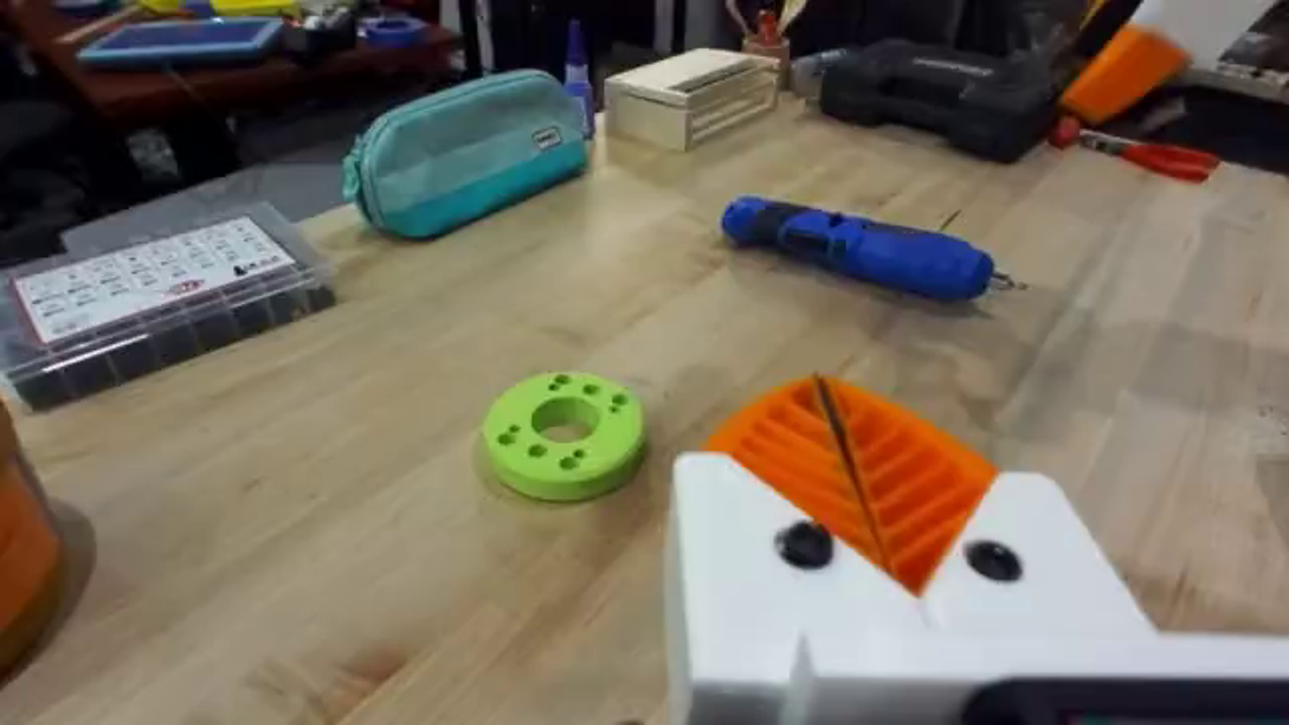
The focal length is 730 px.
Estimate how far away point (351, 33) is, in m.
1.44
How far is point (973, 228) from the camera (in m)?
0.64
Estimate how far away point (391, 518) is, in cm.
37.3
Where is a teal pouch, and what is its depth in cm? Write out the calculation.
Position in the image: (462, 150)
Endpoints: (439, 91), (492, 212)
Size in the image = sqrt((492 - 439)^2 + (212 - 91)^2) = 132 px
Actual size: about 10.6 cm
Depth = focal length * actual size / size in the image = 730 * 10.6 / 132 = 58.6 cm
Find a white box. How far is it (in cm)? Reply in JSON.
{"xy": [691, 91], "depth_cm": 76.1}
